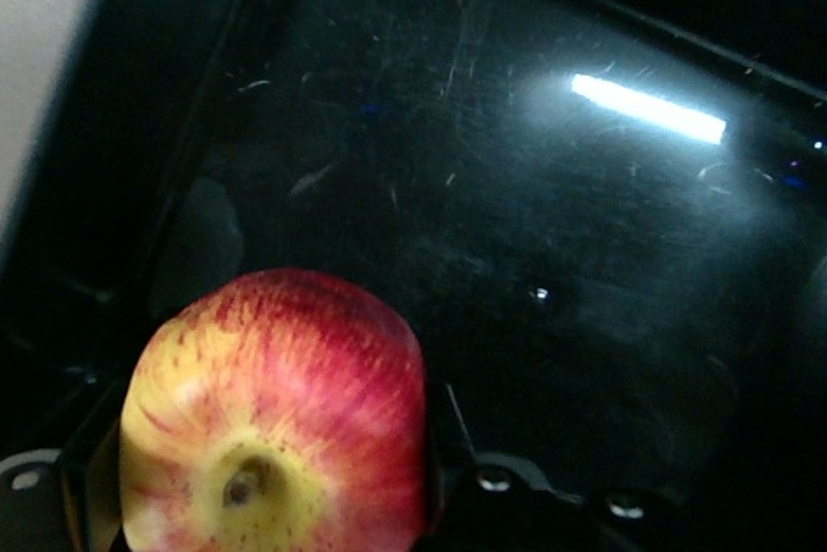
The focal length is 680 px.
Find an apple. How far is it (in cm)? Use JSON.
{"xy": [274, 436], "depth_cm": 12.8}
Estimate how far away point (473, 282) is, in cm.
26.0
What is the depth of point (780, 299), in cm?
25.2
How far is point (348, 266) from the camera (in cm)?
26.4
